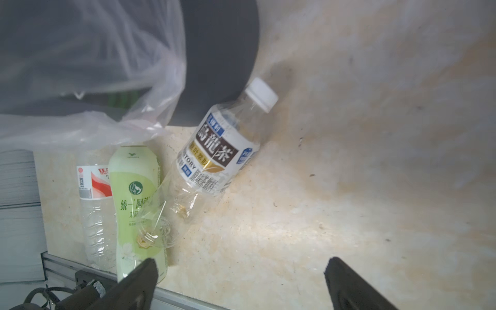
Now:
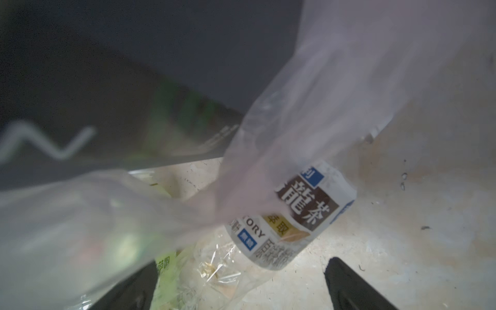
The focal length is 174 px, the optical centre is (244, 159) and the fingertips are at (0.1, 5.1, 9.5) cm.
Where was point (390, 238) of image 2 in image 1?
[292, 183]
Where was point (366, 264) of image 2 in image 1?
[277, 202]
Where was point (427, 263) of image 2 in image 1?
[312, 199]
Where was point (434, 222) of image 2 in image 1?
[317, 171]
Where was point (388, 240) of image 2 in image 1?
[291, 184]
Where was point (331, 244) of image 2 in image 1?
[258, 188]
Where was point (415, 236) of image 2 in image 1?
[306, 181]
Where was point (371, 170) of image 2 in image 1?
[282, 135]
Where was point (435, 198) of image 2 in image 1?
[318, 154]
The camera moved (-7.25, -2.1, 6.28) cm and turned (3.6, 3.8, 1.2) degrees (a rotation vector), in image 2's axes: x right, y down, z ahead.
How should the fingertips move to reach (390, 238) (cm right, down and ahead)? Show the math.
Same point in image 1: (292, 183)
Lens distortion: small
Corrected for the turn = (292, 183) rotated by (-3.6, -3.8, -1.2) degrees = (281, 193)
Shift in x = 281 - 390 = -109 px
Pixels from centre = 281 - 244 = 37 px
Depth = (focal length * move right - pixels from centre * move ahead) / shift = (174 * (-7.25) - 37 * 6.28) / (-109) = (-1261.5 - 232.36) / (-109) = -1493.86 / (-109) = 13.7 cm
Right of the camera: about 11.6 cm
Down from the camera: about 5.8 cm
From the fingertips = (right, down, depth) - fingertips = (11.6, 5.8, 13.7) - (0.1, 5.1, 9.5) = (11.5, 0.7, 4.2) cm
Between the fingers? no
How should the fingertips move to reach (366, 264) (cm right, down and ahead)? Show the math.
Same point in image 1: (277, 202)
Lens distortion: small
Corrected for the turn = (277, 202) rotated by (-3.6, -3.8, -1.2) degrees = (267, 213)
Shift in x = 267 - 366 = -99 px
Pixels from centre = 267 - 244 = 23 px
Depth = (focal length * move right - pixels from centre * move ahead) / shift = (174 * (-7.25) - 23 * 6.28) / (-99) = (-1261.5 - 144.44) / (-99) = -1405.94 / (-99) = 14.2 cm
Right of the camera: about 10.0 cm
Down from the camera: about 8.0 cm
From the fingertips = (right, down, depth) - fingertips = (10.0, 8.0, 14.2) - (0.1, 5.1, 9.5) = (9.9, 2.9, 4.7) cm
Between the fingers? no
